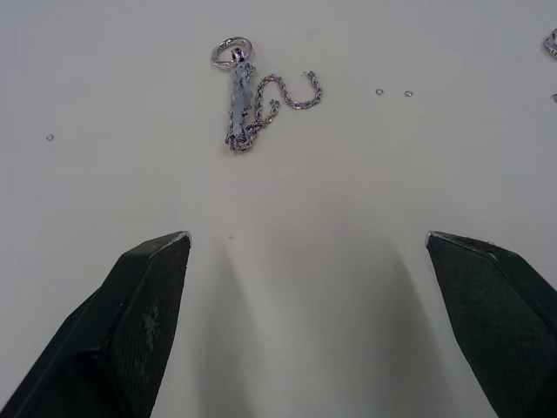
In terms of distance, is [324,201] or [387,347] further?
[324,201]

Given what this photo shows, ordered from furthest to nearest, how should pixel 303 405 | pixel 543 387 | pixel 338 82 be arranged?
1. pixel 338 82
2. pixel 303 405
3. pixel 543 387

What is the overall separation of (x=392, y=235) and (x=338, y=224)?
0.019 m

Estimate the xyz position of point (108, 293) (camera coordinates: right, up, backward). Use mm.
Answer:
(-32, -16, -65)

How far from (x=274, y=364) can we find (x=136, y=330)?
0.182ft

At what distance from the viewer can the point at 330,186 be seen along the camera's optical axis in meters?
0.130

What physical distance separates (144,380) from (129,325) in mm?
14

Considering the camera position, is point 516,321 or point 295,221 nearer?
point 516,321

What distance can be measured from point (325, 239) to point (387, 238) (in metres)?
0.021

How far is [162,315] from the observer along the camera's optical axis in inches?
3.10

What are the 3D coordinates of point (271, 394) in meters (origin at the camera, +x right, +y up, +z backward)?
(-0.002, -0.056, -0.103)

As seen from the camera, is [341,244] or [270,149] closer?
[341,244]

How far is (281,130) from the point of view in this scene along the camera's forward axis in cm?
14.5

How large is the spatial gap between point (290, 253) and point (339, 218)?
2.2cm

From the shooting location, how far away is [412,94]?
0.143 meters

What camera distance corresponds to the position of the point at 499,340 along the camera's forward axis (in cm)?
6.7

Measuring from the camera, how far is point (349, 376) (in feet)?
0.334

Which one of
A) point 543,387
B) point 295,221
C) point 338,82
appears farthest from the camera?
point 338,82

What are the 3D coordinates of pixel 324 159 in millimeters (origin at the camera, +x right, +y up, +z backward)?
(18, 19, -136)

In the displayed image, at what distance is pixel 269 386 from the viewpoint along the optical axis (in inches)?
4.10

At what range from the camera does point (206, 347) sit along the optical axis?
0.111m

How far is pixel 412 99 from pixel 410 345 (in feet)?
0.316

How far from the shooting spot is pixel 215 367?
0.108 metres
